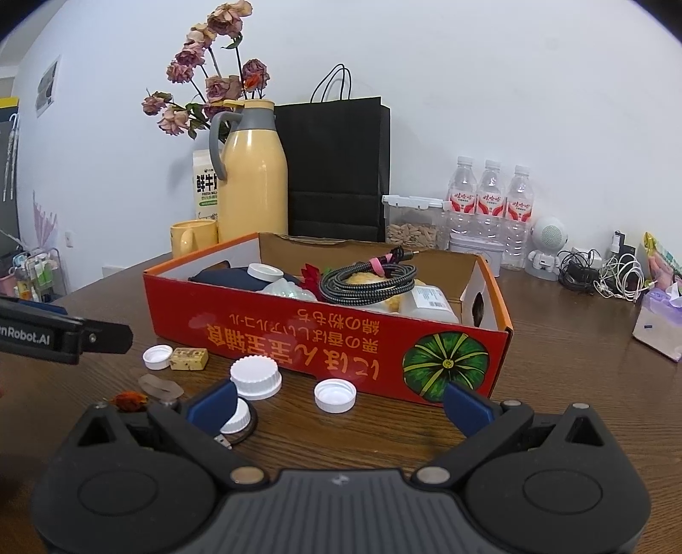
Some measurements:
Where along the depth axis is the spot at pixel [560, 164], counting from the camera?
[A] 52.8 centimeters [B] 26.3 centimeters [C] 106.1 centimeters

[A] 52.8 centimeters

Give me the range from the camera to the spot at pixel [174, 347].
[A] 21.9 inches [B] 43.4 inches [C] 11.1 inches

[C] 11.1 inches

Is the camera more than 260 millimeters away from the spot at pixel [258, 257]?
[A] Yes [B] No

[A] Yes

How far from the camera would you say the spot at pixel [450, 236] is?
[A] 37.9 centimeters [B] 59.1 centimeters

[B] 59.1 centimeters

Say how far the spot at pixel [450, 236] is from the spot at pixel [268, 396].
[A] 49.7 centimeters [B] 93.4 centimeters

[A] 49.7 centimeters

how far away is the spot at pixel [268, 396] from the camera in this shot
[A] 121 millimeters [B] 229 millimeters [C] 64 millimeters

[B] 229 millimeters

